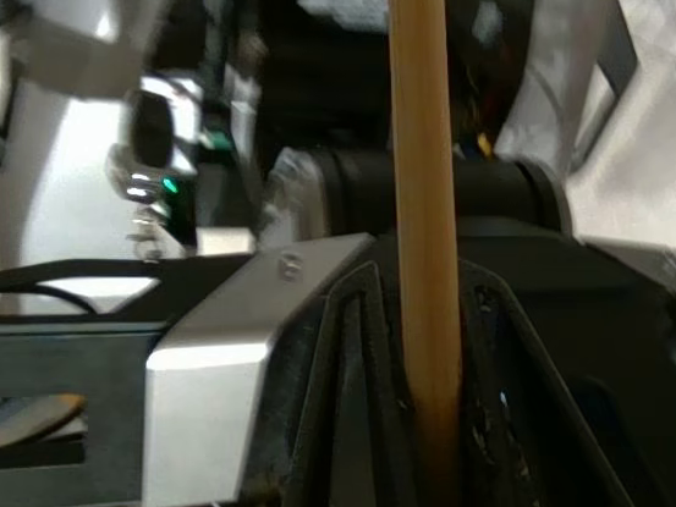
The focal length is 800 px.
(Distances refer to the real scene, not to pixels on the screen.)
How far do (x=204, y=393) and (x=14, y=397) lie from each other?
9.2 cm

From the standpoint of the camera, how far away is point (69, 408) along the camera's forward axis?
38.2cm

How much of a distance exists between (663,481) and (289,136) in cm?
48.8

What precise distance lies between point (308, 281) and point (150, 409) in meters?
0.093

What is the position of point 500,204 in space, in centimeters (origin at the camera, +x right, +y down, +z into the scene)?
(9.7, -2.9, 47.9)

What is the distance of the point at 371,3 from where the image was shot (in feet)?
2.015

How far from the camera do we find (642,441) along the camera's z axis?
1.130 feet

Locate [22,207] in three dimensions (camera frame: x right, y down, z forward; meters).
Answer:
(-0.268, -0.038, 0.685)

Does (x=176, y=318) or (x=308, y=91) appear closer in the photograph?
(x=176, y=318)

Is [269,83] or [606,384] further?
[269,83]

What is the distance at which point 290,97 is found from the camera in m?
0.706

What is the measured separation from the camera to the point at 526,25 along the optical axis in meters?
0.659

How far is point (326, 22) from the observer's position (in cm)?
68.0

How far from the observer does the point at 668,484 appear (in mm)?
329

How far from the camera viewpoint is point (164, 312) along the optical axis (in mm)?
346

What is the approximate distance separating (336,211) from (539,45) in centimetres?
30.6
